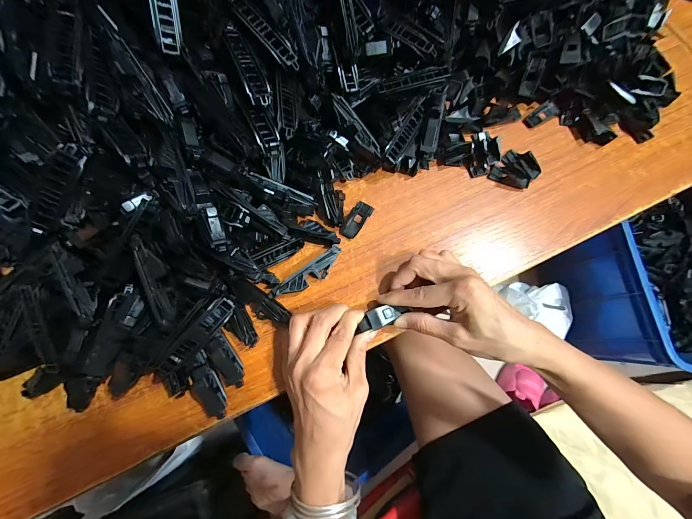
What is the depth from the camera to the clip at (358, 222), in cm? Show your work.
Edge pixels: (367, 204), (343, 236)
Real size across the view ≈ 4.2 cm
Size in the image = √((367 - 343)² + (236 - 204)²) = 40 px
Focal length ≈ 290 px
Depth = focal length · real size / size in the image = 290 · 4.2 / 40 = 30.4 cm
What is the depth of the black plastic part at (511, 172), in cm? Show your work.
Edge pixels: (489, 171), (541, 171)
Real size across the view ≈ 5.7 cm
Size in the image = 541 - 489 = 52 px
Depth = focal length · real size / size in the image = 290 · 5.7 / 52 = 31.8 cm
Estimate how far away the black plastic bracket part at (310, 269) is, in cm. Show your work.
Edge pixels: (273, 297), (341, 250)
Real size across the view ≈ 8.0 cm
Size in the image = √((341 - 273)² + (297 - 250)²) = 83 px
Depth = focal length · real size / size in the image = 290 · 8.0 / 83 = 28.0 cm
